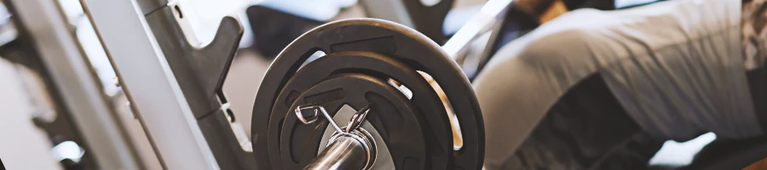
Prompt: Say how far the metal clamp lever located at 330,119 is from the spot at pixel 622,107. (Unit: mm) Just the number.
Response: 587

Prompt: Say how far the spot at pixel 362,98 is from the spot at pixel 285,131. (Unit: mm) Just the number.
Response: 144

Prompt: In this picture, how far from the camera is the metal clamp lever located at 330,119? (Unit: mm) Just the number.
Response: 765

